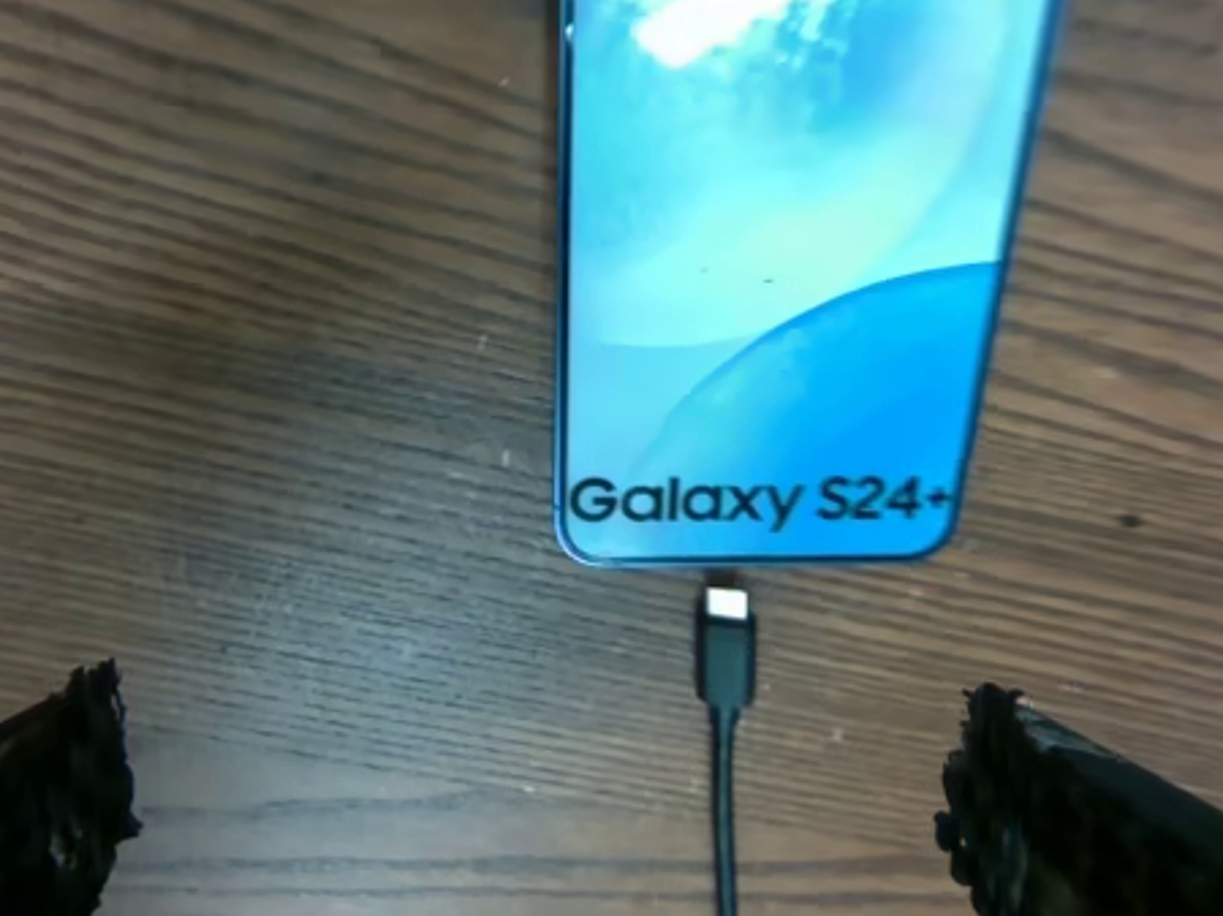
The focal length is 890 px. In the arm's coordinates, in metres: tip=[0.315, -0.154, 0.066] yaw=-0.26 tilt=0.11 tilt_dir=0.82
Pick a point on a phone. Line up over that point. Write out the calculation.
Phone: at (808, 72)
Where the gripper would land: (528, 466)
Gap right in the image ≈ 0.044 m
Gap up in the image ≈ 0.070 m
Image right, in the arm's axes = (cos(yaw), sin(yaw)) = (cos(-0.26), sin(-0.26)) = (0.966, -0.257)
Image up, in the arm's axes = (-sin(yaw), cos(yaw)) = (0.257, 0.966)
Move = gap right · image right + gap up · image up = 0.044 · (0.966, -0.257) + 0.070 · (0.257, 0.966) = (0.060, 0.056) m
Target = tip + move = (0.315, -0.154) + (0.060, 0.056) = (0.375, -0.098) m
Length of the move = √(0.060² + 0.056²) = 0.082 m
Lined up before the move (within 0.02 m)? 0.082 ≥ 0.02, so no
